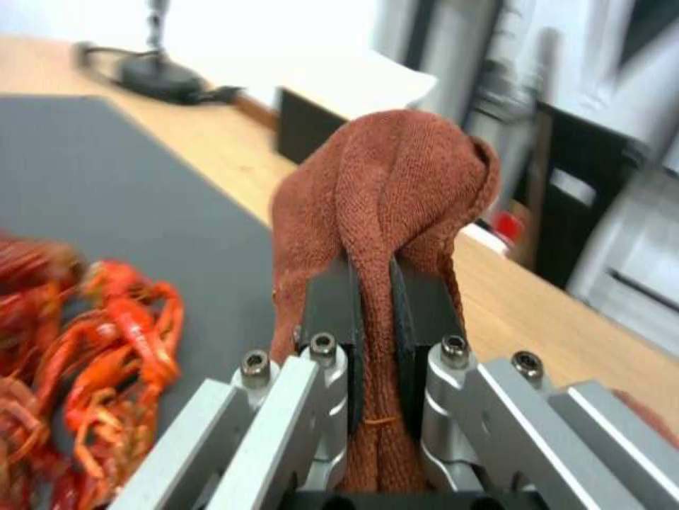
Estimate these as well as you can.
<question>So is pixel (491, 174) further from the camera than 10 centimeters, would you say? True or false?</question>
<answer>true</answer>
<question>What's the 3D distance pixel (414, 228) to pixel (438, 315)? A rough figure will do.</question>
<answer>about 3 centimeters</answer>
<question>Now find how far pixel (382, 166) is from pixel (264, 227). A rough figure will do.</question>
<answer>about 26 centimeters</answer>
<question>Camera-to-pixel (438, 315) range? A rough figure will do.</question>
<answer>about 10 centimeters</answer>
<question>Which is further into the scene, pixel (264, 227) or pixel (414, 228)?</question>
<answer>pixel (264, 227)</answer>
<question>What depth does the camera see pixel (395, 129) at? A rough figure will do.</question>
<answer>about 14 centimeters</answer>
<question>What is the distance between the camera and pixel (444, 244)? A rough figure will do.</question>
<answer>about 13 centimeters</answer>
